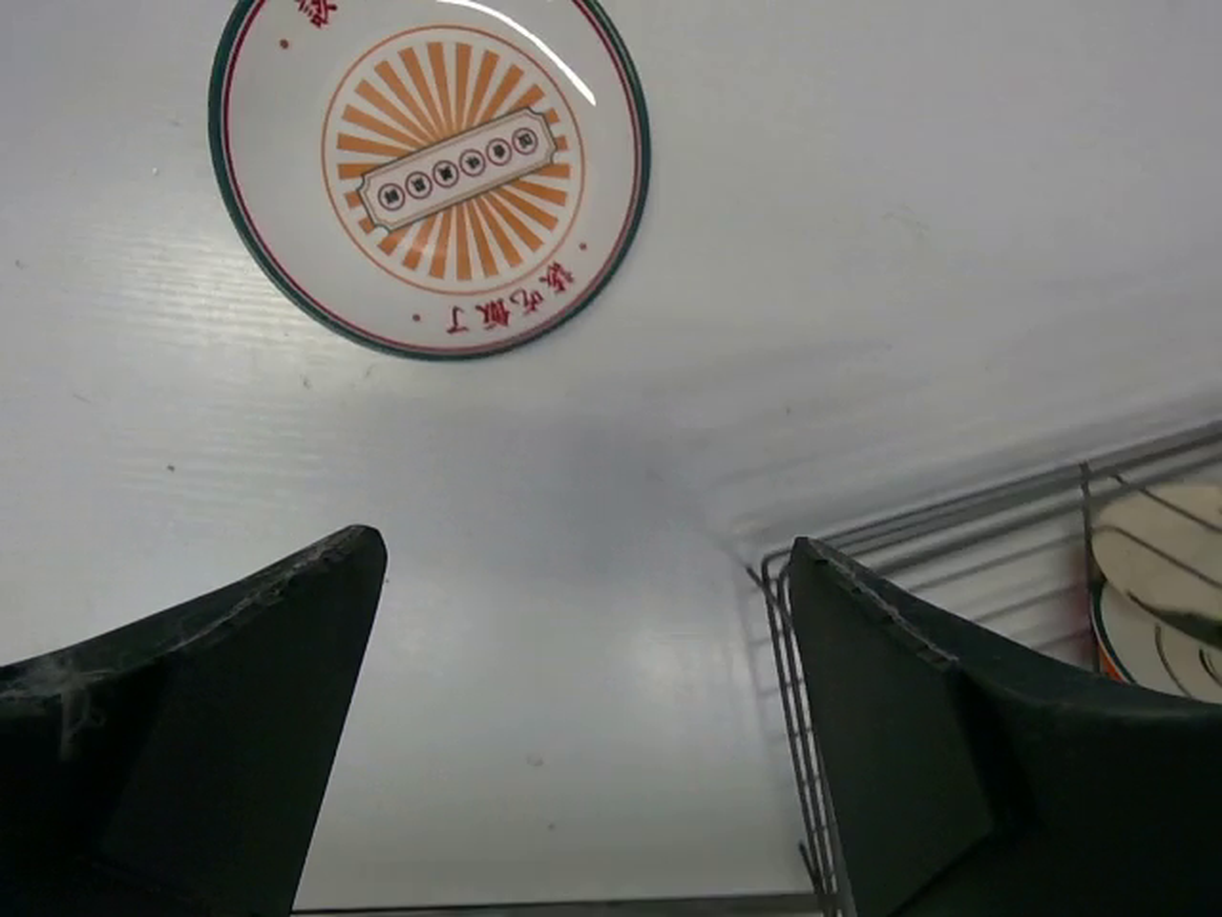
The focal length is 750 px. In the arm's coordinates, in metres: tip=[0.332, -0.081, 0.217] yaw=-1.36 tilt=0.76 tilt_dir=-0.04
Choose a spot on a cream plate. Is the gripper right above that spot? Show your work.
Cream plate: at (430, 163)
Going straight down, the gripper lands at: (495, 435)
Offset right in the picture ≈ -0.027 m
Offset up in the picture ≈ 0.118 m
Picture right, in the arm's axes = (cos(yaw), sin(yaw)) = (cos(-1.36), sin(-1.36)) = (0.209, -0.978)
Picture up, in the arm's axes = (-sin(yaw), cos(yaw)) = (0.978, 0.209)
Move = offset right · picture right + offset up · picture up = -0.027 · (0.209, -0.978) + 0.118 · (0.978, 0.209) = (0.110, 0.051) m
Goal = tip + move = (0.332, -0.081) + (0.110, 0.051) = (0.442, -0.030) m
Distance to move = √(0.110² + 0.051²) = 0.121 m
Lined up (within 0.02 m)? 0.121 ≥ 0.02, so no
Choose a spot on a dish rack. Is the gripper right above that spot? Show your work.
Dish rack: at (999, 554)
Going straight down, the gripper lands at: (495, 435)
Offset right in the picture ≈ 0.282 m
Offset up in the picture ≈ -0.073 m
Picture right, in the arm's axes = (cos(yaw), sin(yaw)) = (cos(-1.36), sin(-1.36)) = (0.209, -0.978)
Picture up, in the arm's axes = (-sin(yaw), cos(yaw)) = (0.978, 0.209)
Move = offset right · picture right + offset up · picture up = 0.282 · (0.209, -0.978) + (-0.073) · (0.978, 0.209) = (-0.012, -0.291) m
Goal = tip + move = (0.332, -0.081) + (-0.012, -0.291) = (0.320, -0.372) m
Distance to move = √((-0.012)² + (-0.291)²) = 0.291 m
Lined up (within 0.02 m)? 0.291 ≥ 0.02, so no
